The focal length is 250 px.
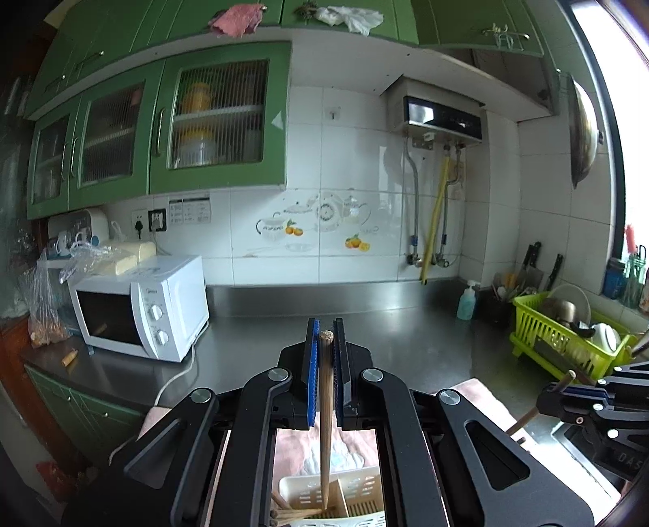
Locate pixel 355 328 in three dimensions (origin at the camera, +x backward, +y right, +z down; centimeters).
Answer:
(-86.9, 10.2, 23.7)

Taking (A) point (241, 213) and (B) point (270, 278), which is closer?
(A) point (241, 213)

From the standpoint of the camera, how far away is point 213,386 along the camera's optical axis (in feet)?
1.707

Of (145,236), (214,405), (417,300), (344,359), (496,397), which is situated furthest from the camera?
(417,300)

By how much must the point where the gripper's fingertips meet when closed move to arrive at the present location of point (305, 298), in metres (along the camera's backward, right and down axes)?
(-0.833, -0.084, 0.108)

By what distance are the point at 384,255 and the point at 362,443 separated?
2.425 feet

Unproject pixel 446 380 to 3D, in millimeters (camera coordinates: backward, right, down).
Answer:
(-560, 319, 316)

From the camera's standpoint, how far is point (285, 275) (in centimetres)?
95.1

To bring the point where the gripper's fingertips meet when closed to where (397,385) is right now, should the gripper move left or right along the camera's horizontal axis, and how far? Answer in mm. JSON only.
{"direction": "right", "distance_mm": 24}

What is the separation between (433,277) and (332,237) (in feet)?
1.606

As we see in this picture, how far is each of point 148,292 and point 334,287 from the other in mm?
665

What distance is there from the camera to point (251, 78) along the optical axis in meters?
0.522

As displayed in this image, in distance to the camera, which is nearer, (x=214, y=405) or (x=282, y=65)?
(x=214, y=405)

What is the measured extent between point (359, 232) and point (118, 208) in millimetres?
1024

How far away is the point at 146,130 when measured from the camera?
0.461 metres

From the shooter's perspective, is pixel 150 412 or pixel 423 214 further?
pixel 423 214

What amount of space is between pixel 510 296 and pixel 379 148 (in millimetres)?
784

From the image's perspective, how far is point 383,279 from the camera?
101.9cm

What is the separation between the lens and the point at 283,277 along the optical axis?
951 millimetres

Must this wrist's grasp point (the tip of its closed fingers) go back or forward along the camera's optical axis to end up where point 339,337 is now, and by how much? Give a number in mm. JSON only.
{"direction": "back", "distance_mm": 27}

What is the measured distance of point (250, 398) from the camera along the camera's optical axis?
0.067 m

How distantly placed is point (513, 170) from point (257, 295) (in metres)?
1.220

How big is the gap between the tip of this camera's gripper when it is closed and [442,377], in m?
0.608

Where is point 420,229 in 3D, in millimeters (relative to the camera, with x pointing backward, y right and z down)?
(-982, 387, -136)

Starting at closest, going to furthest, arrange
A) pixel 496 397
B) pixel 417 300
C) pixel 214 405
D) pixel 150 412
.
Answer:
pixel 214 405, pixel 150 412, pixel 496 397, pixel 417 300

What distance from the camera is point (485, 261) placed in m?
0.899

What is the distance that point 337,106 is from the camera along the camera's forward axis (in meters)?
0.821
